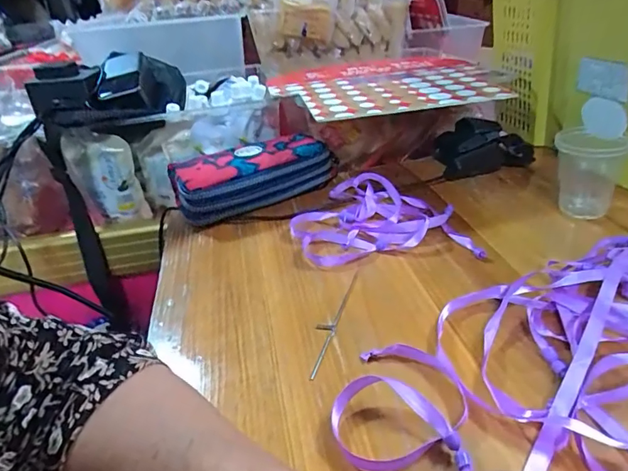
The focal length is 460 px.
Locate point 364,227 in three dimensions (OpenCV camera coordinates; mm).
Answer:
(51, -8, 454)

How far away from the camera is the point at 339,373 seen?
30.3 cm

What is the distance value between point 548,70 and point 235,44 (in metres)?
0.536

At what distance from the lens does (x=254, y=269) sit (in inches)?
16.87

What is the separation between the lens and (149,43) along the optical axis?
906mm

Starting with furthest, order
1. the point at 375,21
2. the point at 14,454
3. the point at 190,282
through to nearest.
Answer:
the point at 375,21, the point at 190,282, the point at 14,454

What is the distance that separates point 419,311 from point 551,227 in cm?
19.4

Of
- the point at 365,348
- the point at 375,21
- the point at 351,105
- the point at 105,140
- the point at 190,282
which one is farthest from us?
the point at 375,21

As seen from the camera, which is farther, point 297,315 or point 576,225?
point 576,225

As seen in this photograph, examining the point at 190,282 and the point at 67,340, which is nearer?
the point at 67,340

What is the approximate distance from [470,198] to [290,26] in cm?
49.9

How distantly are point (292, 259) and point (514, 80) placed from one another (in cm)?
44.3

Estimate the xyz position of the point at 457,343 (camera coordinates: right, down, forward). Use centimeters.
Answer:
(10.1, 7.6, 31.4)

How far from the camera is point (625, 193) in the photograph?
46.0cm

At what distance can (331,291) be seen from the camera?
384 mm

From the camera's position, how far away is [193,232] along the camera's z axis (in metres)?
0.509

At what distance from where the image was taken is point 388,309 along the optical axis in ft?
1.159

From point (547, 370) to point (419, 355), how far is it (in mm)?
81

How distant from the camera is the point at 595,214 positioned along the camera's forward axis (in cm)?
43.7

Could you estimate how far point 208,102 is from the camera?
60.7cm

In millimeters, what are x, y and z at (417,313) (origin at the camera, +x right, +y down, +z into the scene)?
(79, 59, 343)

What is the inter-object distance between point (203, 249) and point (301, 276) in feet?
0.410

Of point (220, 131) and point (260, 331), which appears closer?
point (260, 331)
